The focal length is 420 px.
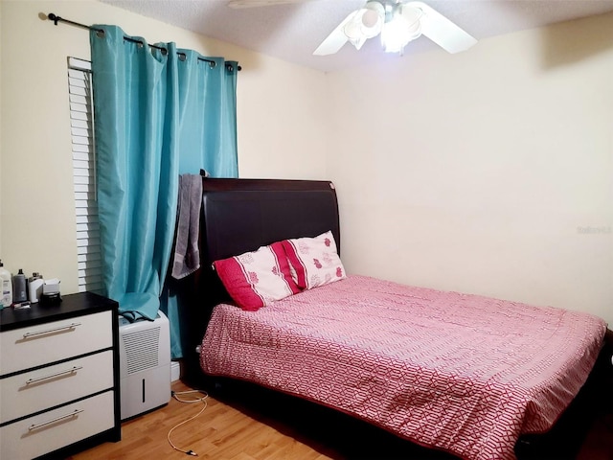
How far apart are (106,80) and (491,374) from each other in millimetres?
2346

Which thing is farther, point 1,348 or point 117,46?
point 117,46

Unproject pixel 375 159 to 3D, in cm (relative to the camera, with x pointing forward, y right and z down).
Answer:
(348, 58, -58)

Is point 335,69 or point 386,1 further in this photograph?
point 335,69

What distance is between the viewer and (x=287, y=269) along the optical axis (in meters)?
2.87

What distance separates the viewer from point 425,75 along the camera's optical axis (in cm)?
314

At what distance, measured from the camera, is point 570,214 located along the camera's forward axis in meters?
2.62

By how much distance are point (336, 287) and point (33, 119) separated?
6.88 feet

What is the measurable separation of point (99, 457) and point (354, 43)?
7.67ft

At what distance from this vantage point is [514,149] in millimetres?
2787

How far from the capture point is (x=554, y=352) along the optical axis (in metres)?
1.88

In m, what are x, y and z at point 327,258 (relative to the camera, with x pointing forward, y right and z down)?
(3.18, 0.16, 0.21)

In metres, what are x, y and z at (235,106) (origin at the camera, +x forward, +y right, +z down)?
(2.99, -0.51, -0.88)

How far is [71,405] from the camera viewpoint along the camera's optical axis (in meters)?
1.94

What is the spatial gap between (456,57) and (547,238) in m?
1.40

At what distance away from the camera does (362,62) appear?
3406mm

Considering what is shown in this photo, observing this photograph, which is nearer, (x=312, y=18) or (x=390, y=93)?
(x=312, y=18)

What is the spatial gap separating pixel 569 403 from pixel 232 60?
2.82 m

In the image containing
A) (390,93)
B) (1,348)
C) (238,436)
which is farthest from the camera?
(390,93)

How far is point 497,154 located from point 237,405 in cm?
235

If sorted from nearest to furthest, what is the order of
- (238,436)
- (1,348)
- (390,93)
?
1. (1,348)
2. (238,436)
3. (390,93)

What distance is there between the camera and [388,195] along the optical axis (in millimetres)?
3420

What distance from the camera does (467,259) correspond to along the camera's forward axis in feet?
9.95
